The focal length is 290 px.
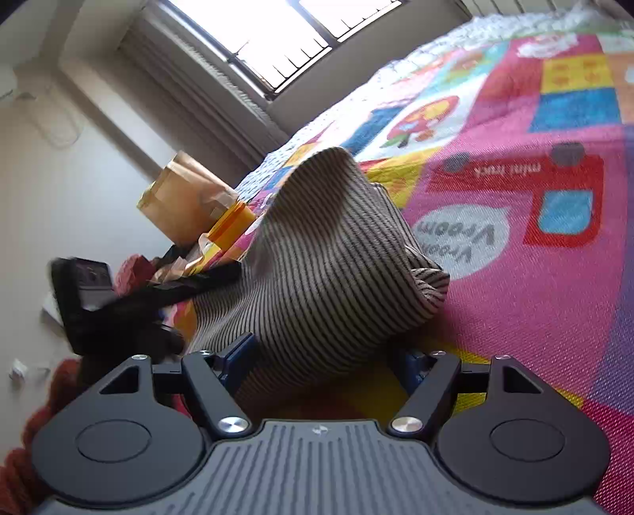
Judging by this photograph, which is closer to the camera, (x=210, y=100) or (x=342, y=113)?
(x=342, y=113)

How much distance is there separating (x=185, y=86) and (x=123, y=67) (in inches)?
27.58

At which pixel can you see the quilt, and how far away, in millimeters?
[555,317], 105 millimeters

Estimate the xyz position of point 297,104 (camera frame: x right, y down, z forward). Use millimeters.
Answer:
(-171, -1270, 2031)

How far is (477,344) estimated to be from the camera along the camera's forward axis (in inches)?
5.09

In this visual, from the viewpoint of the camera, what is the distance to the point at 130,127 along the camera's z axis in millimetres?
1602

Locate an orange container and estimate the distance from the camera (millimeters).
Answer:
(232,222), 630 millimeters

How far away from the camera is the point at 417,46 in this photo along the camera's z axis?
1.534m

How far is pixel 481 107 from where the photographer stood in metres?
0.275

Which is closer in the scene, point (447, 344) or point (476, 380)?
point (476, 380)

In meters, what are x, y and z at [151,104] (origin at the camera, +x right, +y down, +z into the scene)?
(-1.405, -1.378, 1.902)

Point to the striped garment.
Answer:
(333, 258)

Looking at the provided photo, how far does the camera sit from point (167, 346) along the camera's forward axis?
242 millimetres

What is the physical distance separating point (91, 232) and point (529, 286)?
1.836 metres

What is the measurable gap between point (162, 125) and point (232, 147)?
64.2 cm

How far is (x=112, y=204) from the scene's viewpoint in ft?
4.771

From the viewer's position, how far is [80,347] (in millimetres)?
184

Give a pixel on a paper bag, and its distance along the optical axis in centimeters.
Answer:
(182, 198), 108.4 centimeters

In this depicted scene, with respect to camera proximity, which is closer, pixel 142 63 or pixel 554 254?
pixel 554 254

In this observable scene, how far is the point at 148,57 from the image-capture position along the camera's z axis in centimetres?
172.9

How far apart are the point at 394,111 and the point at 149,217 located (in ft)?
3.586
